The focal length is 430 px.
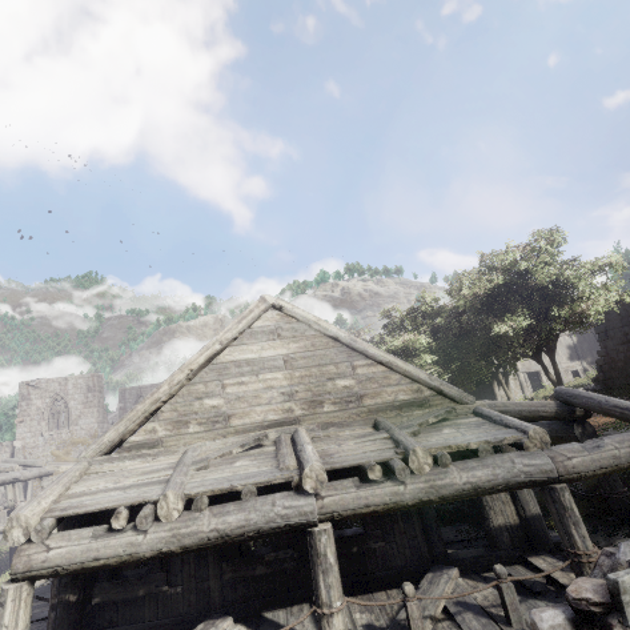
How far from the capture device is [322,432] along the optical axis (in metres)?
9.53

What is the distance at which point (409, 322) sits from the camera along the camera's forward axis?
2223 cm

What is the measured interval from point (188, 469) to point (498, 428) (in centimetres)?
594

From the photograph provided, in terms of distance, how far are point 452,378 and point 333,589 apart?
736 inches

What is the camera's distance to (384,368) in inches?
398

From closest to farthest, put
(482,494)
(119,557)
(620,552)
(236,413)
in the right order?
(620,552), (119,557), (482,494), (236,413)

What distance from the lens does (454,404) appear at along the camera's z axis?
10.1 metres

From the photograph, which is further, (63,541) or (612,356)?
(612,356)

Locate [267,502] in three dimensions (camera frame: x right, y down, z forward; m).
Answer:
(-0.77, 2.95, 6.98)

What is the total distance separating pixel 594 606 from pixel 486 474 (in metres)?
2.42

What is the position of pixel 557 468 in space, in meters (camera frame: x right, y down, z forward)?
(4.11, 2.59, 7.57)

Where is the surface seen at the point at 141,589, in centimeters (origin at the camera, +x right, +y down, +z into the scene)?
(-323, 508, 831)

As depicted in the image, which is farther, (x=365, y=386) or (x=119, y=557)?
(x=365, y=386)

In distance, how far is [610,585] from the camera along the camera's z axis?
16.7 ft

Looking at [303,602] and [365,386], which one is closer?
[303,602]

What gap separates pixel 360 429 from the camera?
9554 mm

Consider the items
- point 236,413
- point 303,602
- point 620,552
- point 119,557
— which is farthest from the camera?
point 236,413

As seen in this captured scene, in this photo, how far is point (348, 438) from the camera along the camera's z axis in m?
8.68

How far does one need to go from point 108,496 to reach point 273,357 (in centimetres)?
415

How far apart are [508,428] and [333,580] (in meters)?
4.27

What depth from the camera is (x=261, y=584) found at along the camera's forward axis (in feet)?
28.1

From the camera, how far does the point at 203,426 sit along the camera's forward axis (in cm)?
955

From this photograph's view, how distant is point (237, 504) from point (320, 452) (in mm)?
1839
